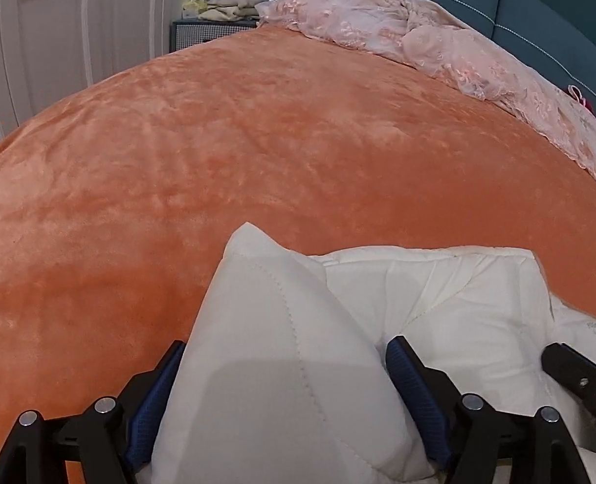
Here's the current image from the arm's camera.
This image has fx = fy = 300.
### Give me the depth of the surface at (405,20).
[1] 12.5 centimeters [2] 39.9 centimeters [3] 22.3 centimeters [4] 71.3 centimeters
4

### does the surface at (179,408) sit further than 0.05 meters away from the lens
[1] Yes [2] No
1

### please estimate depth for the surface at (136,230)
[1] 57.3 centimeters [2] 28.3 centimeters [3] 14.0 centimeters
3

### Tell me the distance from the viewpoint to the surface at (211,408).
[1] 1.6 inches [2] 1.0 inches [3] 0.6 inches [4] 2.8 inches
4

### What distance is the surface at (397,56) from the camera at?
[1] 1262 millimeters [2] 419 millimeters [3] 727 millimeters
3

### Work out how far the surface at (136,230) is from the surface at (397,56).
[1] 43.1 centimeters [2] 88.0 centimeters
2

